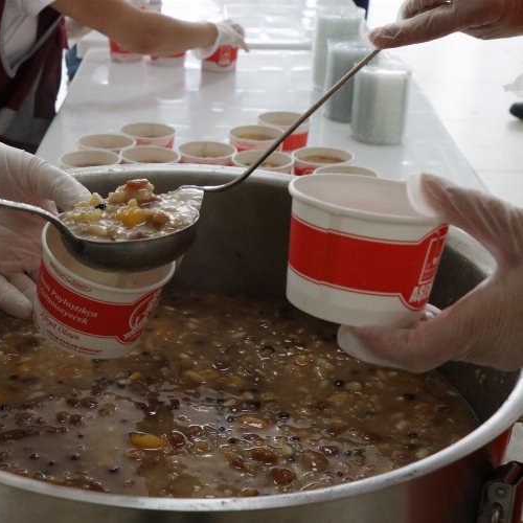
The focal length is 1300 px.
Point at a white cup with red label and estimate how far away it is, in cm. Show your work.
Pixel: (361, 251)
Endpoints: (290, 188), (424, 308)
Size in pixels = √((424 - 290)² + (308 - 188)²) = 180 px
True size ≈ 11.4 cm
Depth = focal length × true size / size in pixels = 1300 × 11.4 / 180 = 82.3 cm
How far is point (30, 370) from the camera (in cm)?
97.3
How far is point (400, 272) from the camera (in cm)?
81.5
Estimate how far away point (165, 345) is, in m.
1.006
